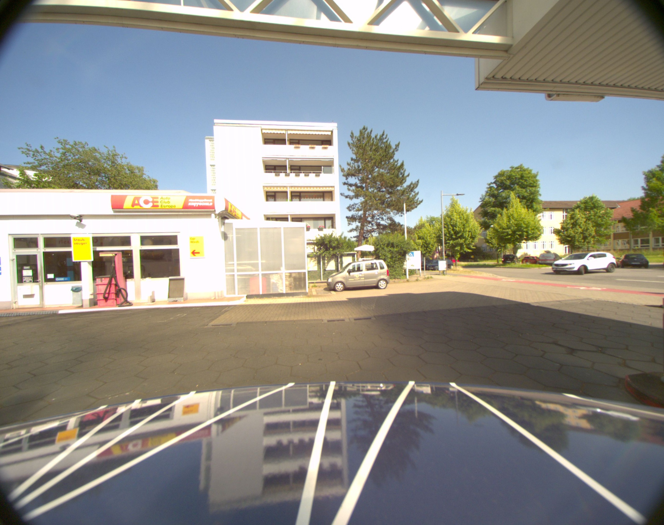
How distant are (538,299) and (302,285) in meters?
9.16

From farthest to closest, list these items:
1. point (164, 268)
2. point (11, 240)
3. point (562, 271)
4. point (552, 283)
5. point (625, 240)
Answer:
point (625, 240), point (562, 271), point (552, 283), point (164, 268), point (11, 240)

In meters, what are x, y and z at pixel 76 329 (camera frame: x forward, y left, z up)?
(6.48, 7.14, -1.78)

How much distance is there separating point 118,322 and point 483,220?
62.7 meters

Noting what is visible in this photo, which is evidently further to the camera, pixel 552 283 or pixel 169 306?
pixel 552 283

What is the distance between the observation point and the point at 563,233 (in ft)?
96.9

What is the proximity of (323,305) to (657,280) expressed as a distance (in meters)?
20.5

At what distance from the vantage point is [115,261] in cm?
880

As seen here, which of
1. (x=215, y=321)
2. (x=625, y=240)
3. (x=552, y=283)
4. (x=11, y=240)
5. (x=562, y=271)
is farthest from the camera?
(x=625, y=240)

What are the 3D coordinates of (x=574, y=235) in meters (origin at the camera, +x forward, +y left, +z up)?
(28.20, -29.23, 3.60)

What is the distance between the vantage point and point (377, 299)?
10063 millimetres

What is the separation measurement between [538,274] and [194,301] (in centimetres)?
2552

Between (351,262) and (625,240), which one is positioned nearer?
(351,262)

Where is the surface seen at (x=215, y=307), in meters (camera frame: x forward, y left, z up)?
(8.83, 4.48, -1.60)

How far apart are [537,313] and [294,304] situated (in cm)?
800

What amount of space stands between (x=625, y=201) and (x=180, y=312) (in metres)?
97.5

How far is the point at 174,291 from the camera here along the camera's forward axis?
9378mm

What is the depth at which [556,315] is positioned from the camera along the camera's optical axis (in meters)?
6.48

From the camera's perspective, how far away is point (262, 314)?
25.5 ft

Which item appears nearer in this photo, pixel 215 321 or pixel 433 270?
pixel 215 321

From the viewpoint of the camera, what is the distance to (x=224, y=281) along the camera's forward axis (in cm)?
1020

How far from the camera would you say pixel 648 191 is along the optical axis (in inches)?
1313

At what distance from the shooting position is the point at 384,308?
829 cm
